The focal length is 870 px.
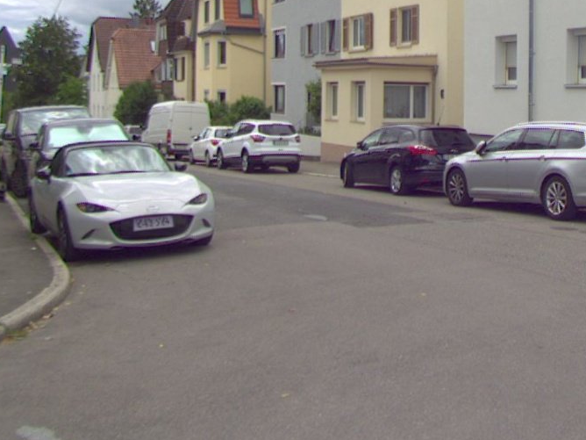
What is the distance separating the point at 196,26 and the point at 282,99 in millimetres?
19109

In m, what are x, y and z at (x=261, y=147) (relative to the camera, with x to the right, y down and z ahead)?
(-0.93, -2.20, 27.81)

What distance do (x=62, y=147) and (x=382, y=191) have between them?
827cm

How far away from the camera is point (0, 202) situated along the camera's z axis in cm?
1788

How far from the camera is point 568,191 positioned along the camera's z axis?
12.6 m

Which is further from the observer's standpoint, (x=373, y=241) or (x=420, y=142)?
(x=420, y=142)

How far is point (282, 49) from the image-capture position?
4649 centimetres

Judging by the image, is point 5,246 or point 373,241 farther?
point 5,246

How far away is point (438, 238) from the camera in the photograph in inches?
412

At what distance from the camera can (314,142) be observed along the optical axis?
35.8 metres

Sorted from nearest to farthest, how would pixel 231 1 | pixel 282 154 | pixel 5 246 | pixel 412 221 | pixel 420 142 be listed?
pixel 5 246
pixel 412 221
pixel 420 142
pixel 282 154
pixel 231 1

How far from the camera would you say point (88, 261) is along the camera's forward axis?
10205 mm

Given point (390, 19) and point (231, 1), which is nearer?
point (390, 19)

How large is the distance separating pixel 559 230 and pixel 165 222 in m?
5.05

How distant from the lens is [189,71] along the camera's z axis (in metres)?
67.3

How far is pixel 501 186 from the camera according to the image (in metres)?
14.1

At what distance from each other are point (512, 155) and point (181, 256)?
6.14 m

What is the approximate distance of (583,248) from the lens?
968 cm

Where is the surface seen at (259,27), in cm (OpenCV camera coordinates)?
(-216, -1189, 5580)

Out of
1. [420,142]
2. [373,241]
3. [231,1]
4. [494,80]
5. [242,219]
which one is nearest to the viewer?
[373,241]

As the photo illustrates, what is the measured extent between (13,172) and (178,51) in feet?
163

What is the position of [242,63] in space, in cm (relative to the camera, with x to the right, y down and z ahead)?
(-321, -967, 5619)

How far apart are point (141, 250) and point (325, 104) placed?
24236 millimetres
